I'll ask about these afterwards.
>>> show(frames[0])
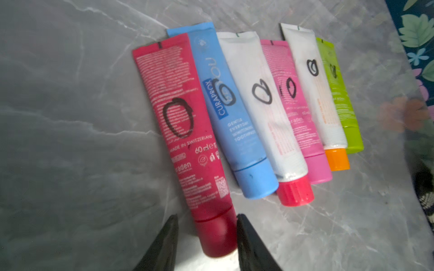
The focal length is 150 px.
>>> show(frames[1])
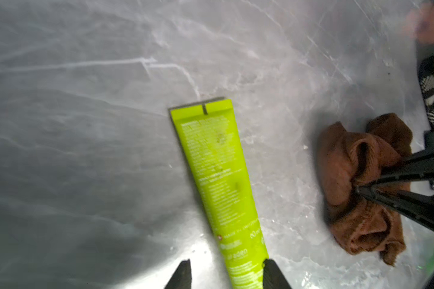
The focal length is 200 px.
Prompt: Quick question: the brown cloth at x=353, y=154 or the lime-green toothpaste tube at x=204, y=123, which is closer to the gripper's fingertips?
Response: lime-green toothpaste tube

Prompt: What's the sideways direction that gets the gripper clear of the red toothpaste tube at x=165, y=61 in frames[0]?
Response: right

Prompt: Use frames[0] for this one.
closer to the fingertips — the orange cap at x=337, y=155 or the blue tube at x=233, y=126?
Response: blue tube

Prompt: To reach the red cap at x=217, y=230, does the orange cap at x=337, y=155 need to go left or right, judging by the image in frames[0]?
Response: left

